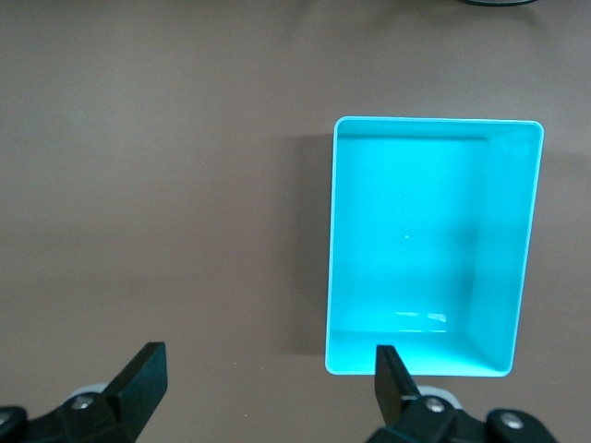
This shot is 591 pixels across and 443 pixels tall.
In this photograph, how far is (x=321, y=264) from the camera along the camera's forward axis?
20.99 inches

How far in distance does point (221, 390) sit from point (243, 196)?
0.316 metres

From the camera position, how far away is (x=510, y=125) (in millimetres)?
408

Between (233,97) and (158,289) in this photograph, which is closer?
(233,97)

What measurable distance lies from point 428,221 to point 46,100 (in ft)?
1.866

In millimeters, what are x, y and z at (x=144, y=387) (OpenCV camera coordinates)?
(-55, 59, 128)

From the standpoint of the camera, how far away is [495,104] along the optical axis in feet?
1.620

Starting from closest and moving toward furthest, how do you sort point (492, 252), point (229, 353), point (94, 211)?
point (492, 252), point (94, 211), point (229, 353)

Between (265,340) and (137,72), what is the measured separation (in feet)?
1.414

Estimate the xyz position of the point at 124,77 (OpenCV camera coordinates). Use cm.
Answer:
(-24.0, -20.1, 49.1)

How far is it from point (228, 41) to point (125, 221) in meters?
0.295

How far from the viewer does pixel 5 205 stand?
20.49 inches

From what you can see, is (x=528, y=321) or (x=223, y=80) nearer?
(x=223, y=80)

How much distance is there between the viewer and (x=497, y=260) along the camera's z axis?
0.477 meters

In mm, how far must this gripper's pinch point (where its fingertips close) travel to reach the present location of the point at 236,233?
374

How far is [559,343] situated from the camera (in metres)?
0.551

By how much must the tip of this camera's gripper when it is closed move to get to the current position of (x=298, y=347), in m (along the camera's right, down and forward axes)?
(0.012, 0.134, 0.392)

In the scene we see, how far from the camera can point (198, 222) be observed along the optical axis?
524 mm

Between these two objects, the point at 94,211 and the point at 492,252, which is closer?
the point at 492,252

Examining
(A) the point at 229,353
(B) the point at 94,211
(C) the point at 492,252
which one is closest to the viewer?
(C) the point at 492,252

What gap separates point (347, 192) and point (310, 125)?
0.107 meters

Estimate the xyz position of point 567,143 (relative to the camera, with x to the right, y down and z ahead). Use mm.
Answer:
(383, -113, 502)

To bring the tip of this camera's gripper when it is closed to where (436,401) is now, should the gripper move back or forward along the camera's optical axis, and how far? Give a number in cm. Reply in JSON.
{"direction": "back", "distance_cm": 6.0}

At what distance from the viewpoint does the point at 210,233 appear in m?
0.526

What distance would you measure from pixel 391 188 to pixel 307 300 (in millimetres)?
208

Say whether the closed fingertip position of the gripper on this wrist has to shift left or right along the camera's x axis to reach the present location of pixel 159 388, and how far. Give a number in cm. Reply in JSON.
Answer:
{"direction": "left", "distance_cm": 4.5}

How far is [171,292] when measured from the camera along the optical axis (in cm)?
54.2
